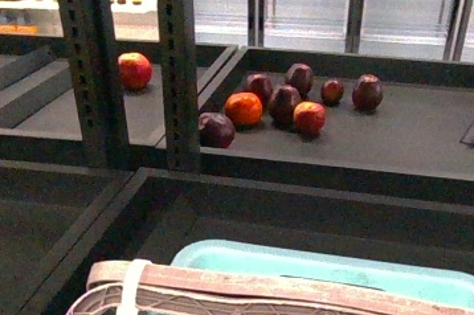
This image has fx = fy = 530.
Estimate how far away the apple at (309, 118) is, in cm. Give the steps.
Real size ~ 8.1 cm
Endpoints: (309, 102), (309, 136)
Apparent size = 136 - 102 = 34 px
Depth = focal length * real size / apparent size = 530 * 8.1 / 34 = 126.3 cm
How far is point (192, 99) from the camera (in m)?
0.854
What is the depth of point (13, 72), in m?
1.592
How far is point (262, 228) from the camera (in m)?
0.892
